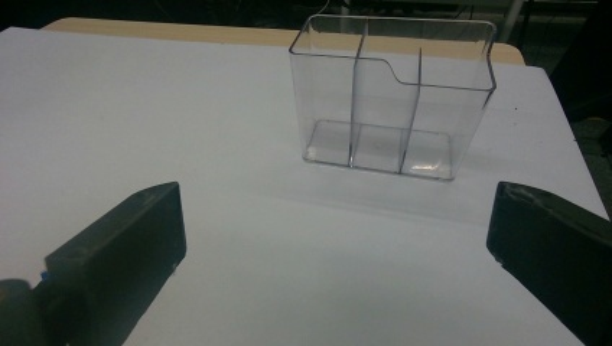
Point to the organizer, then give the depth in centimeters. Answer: [393, 92], 20.1 cm
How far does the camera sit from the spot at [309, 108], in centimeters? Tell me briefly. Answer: 23.2 cm, roughly.
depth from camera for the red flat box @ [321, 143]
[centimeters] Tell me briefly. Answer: There isn't a red flat box in this view.
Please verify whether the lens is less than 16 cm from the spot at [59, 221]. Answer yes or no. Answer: No.
